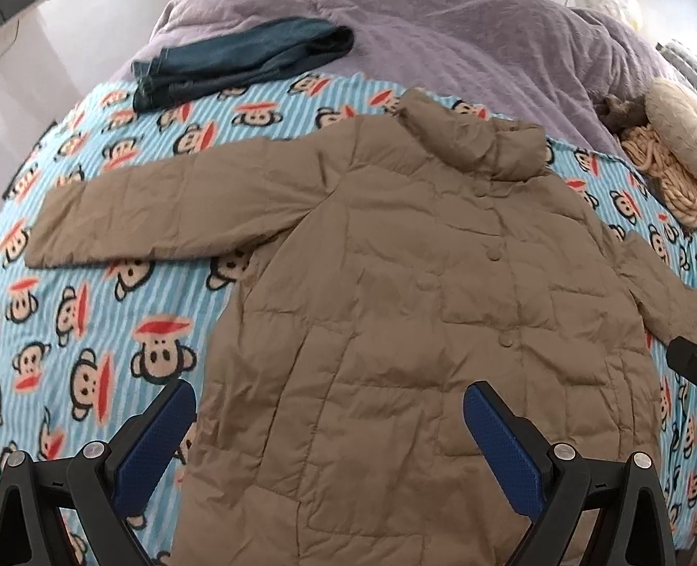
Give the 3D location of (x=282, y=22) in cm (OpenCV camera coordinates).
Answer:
(-12.0, -52.1, 47.4)

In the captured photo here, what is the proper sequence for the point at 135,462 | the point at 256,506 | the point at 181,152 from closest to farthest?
the point at 135,462, the point at 256,506, the point at 181,152

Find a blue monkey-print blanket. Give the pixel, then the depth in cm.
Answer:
(80,299), 25.1 cm

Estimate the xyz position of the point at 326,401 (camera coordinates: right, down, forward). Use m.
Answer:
(-0.015, 0.085, 0.220)

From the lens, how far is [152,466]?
6.9 cm

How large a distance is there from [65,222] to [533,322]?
52.9 centimetres

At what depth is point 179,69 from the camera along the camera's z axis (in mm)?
399

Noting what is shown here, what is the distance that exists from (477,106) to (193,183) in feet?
1.514

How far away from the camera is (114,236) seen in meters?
0.268

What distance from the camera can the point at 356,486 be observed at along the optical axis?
19.2cm

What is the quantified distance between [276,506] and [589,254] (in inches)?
16.96

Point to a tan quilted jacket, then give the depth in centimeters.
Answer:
[429,330], 25.2 centimeters

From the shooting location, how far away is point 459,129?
1.150 ft

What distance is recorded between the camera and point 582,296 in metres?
0.295

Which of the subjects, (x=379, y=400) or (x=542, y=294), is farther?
(x=542, y=294)

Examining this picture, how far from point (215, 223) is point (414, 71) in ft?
1.555

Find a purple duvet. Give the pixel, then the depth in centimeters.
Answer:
[429,23], 63.5 centimeters

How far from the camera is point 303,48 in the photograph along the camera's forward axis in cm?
48.0

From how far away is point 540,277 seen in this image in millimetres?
299

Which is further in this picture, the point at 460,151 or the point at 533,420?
the point at 460,151
